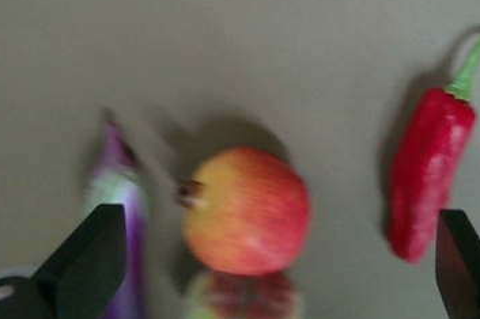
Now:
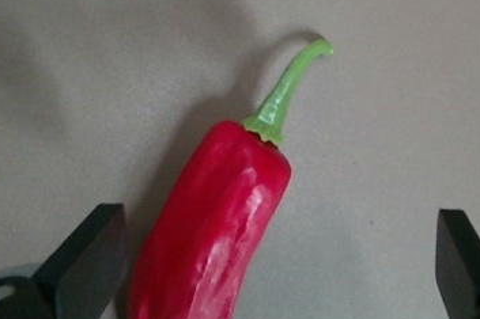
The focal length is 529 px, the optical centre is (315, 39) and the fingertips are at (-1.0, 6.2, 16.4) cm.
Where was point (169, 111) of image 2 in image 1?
[399, 83]
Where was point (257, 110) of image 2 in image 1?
[453, 80]
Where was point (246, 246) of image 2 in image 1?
[452, 159]
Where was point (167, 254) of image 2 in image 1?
[408, 163]
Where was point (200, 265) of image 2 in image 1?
[426, 169]
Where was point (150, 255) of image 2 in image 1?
[398, 163]
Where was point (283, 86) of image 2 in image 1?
[468, 64]
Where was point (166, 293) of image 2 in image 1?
[410, 184]
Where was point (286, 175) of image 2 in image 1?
[473, 118]
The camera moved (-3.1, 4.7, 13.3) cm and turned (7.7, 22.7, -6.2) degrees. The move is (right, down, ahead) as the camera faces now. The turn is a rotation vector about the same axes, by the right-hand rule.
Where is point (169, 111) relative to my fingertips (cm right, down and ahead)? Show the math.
In image 1: (399, 83)
Lens distortion: small
Corrected for the turn = (399, 83) rotated by (-7.7, -22.7, 6.2) degrees = (176, 156)
Shift in y = 156 - 111 = 45 px
Pixels from centre = 156 - 39 = 117 px
Depth = (focal length * move down - pixels from centre * move ahead) / shift = (529 * 4.7 - 117 * 13.3) / 45 = (2486.3 - 1556.1) / 45 = 930.2 / 45 = 20.7 cm
Right of the camera = (x - centre x) * depth / focal length = (169 - 315) * 20.7 / 529 = -5.7 cm
Down from the camera = (y - centre y) * depth / focal length = (111 - 39) * 20.7 / 529 = 2.8 cm
Offset = (right, down, depth) - fingertips = (-5.7, 2.8, 20.7) - (-1.0, 6.2, 16.4) = (-4.7, -3.4, 4.3) cm
Between the fingers? no
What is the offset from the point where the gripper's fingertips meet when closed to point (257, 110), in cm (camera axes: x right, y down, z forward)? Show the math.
In image 1: (453, 80)
Lens distortion: small
Corrected for the turn = (453, 80) rotated by (-7.7, -22.7, 6.2) degrees = (231, 155)
Shift in y = 155 - 110 = 45 px
Pixels from centre = 155 - 39 = 116 px
Depth = (focal length * move down - pixels from centre * move ahead) / shift = (529 * 4.7 - 116 * 13.3) / 45 = (2486.3 - 1542.8) / 45 = 943.5 / 45 = 21.0 cm
Right of the camera = (x - centre x) * depth / focal length = (257 - 315) * 21.0 / 529 = -2.3 cm
Down from the camera = (y - centre y) * depth / focal length = (110 - 39) * 21.0 / 529 = 2.8 cm
Offset = (right, down, depth) - fingertips = (-2.3, 2.8, 21.0) - (-1.0, 6.2, 16.4) = (-1.3, -3.4, 4.6) cm
Between the fingers? no
